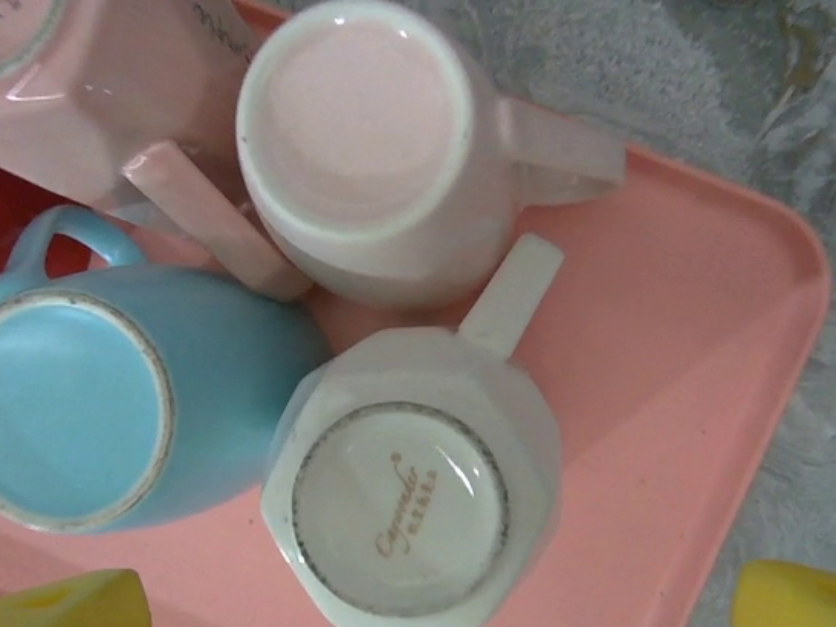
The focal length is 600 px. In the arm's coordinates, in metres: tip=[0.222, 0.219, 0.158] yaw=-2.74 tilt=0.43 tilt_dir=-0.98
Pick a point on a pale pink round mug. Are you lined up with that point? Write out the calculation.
Pale pink round mug: at (349, 130)
Where the gripper would land: (453, 534)
Gap right in the picture ~ -0.022 m
Gap up in the picture ~ 0.087 m
Picture right, in the arm's axes = (cos(yaw), sin(yaw)) = (cos(-2.74), sin(-2.74)) = (-0.920, -0.391)
Picture up, in the arm's axes = (-sin(yaw), cos(yaw)) = (0.391, -0.920)
Move = gap right * picture right + gap up * picture up = -0.022 * (-0.920, -0.391) + 0.087 * (0.391, -0.920) = (0.054, -0.071) m
Goal = tip + move = (0.222, 0.219) + (0.054, -0.071) = (0.276, 0.148) m
Length of the move = sqrt(0.054**2 + (-0.071)**2) = 0.089 m
Lined up (within 0.02 m)? 0.089 >= 0.02, so no
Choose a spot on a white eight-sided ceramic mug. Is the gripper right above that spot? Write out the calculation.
White eight-sided ceramic mug: at (410, 497)
Where the gripper would land: (453, 534)
Gap right in the picture ~ -0.009 m
Gap up in the picture ~ 0.007 m
Picture right, in the arm's axes = (cos(yaw), sin(yaw)) = (cos(-2.74), sin(-2.74)) = (-0.920, -0.391)
Picture up, in the arm's axes = (-sin(yaw), cos(yaw)) = (0.391, -0.920)
Move = gap right * picture right + gap up * picture up = -0.009 * (-0.920, -0.391) + 0.007 * (0.391, -0.920) = (0.011, -0.003) m
Goal = tip + move = (0.222, 0.219) + (0.011, -0.003) = (0.233, 0.216) m
Length of the move = sqrt(0.011**2 + (-0.003)**2) = 0.011 m
Lined up (within 0.02 m)? 0.011 < 0.02, so yes
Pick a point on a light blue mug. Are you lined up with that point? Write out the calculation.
Light blue mug: at (66, 413)
Where the gripper would land: (453, 534)
Gap right in the picture ~ -0.091 m
Gap up in the picture ~ 0.026 m
Picture right, in the arm's axes = (cos(yaw), sin(yaw)) = (cos(-2.74), sin(-2.74)) = (-0.920, -0.391)
Picture up, in the arm's axes = (-sin(yaw), cos(yaw)) = (0.391, -0.920)
Move = gap right * picture right + gap up * picture up = -0.091 * (-0.920, -0.391) + 0.026 * (0.391, -0.920) = (0.094, 0.012) m
Goal = tip + move = (0.222, 0.219) + (0.094, 0.012) = (0.316, 0.231) m
Length of the move = sqrt(0.094**2 + 0.012**2) = 0.095 m
Lined up (within 0.02 m)? 0.095 >= 0.02, so no
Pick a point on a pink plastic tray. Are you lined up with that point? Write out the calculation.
Pink plastic tray: at (708, 383)
Where the gripper would land: (453, 534)
Gap right in the picture ~ 0.090 m
Gap up in the picture ~ 0.025 m
Picture right, in the arm's axes = (cos(yaw), sin(yaw)) = (cos(-2.74), sin(-2.74)) = (-0.920, -0.391)
Picture up, in the arm's axes = (-sin(yaw), cos(yaw)) = (0.391, -0.920)
Move = gap right * picture right + gap up * picture up = 0.090 * (-0.920, -0.391) + 0.025 * (0.391, -0.920) = (-0.073, -0.058) m
Goal = tip + move = (0.222, 0.219) + (-0.073, -0.058) = (0.149, 0.161) m
Length of the move = sqrt((-0.073)**2 + (-0.058)**2) = 0.093 m
Lined up (within 0.02 m)? 0.093 >= 0.02, so no
